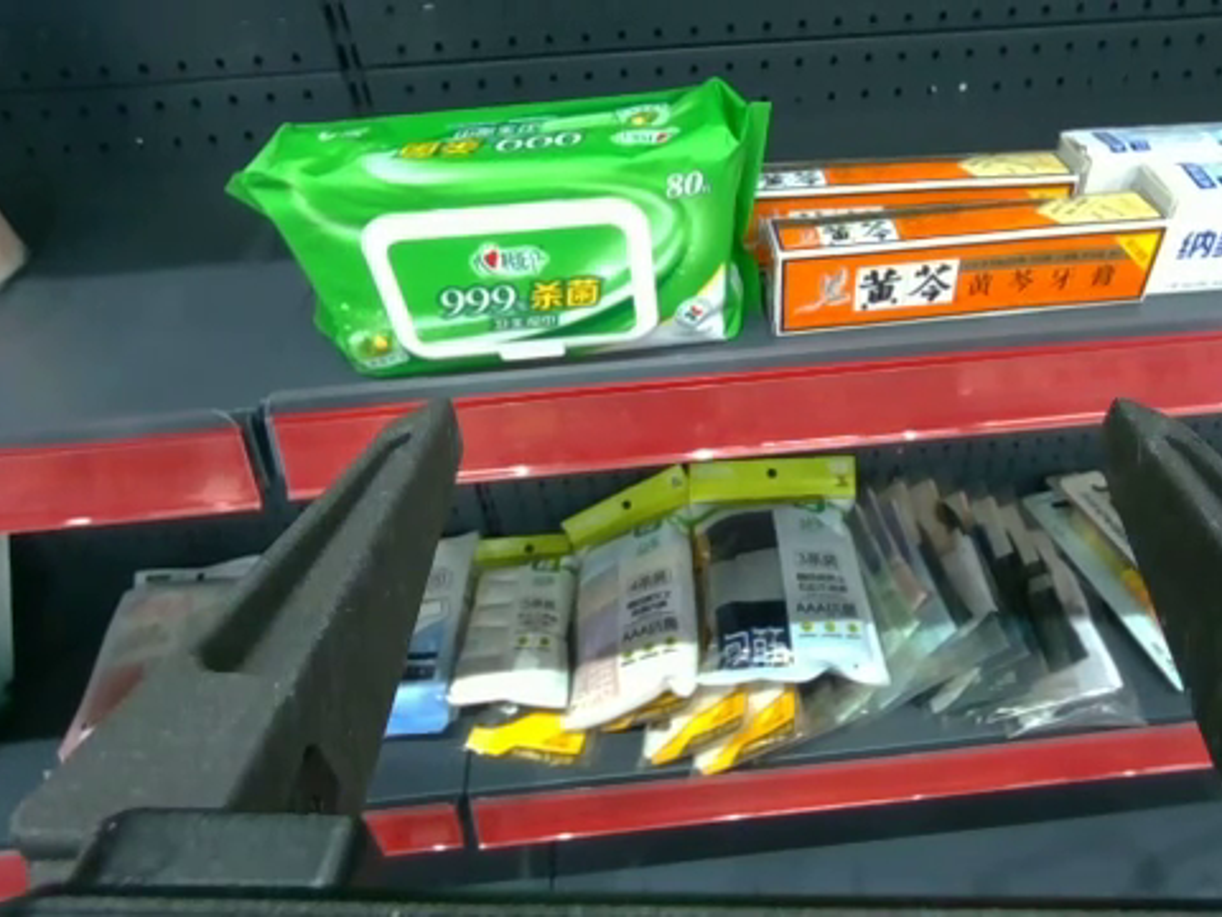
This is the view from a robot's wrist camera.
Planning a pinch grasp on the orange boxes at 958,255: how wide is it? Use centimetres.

5.4cm

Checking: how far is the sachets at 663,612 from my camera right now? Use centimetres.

78.7cm

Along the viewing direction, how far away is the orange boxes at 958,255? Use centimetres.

41.5cm

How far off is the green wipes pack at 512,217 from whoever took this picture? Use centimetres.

35.0cm

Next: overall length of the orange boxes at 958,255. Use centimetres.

20.1cm

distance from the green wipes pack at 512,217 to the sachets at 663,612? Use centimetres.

50.3cm

